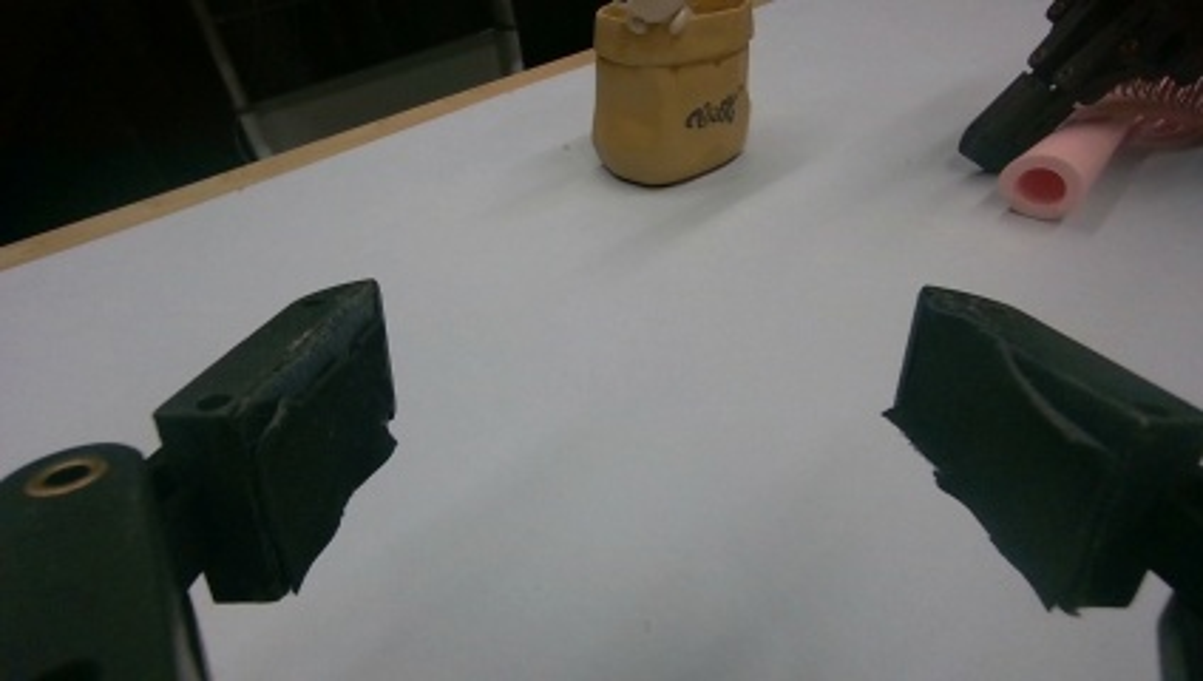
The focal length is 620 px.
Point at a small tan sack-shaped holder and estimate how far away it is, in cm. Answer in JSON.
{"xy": [673, 106], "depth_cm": 29.1}
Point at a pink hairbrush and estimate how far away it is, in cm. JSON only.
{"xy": [1147, 117], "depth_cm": 29.7}
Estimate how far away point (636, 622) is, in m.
0.146
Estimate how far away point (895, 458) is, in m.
0.175
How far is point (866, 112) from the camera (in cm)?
36.9
